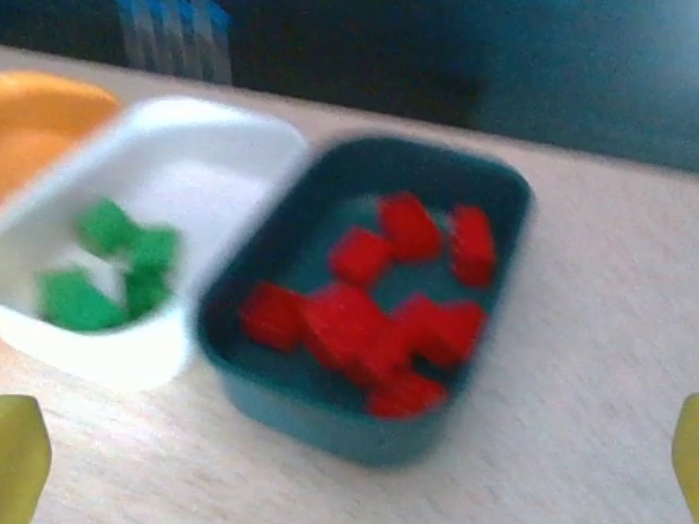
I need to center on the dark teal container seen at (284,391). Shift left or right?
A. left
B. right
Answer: A
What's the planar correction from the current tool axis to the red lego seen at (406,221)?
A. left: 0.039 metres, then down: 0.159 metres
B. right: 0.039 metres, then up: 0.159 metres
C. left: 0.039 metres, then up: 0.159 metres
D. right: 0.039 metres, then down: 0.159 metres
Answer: D
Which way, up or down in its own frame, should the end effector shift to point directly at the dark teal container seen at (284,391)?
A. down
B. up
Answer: A
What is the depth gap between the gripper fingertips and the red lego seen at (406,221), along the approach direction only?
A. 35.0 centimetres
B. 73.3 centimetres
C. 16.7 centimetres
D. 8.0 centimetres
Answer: A
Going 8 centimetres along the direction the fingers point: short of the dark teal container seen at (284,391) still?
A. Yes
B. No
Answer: A
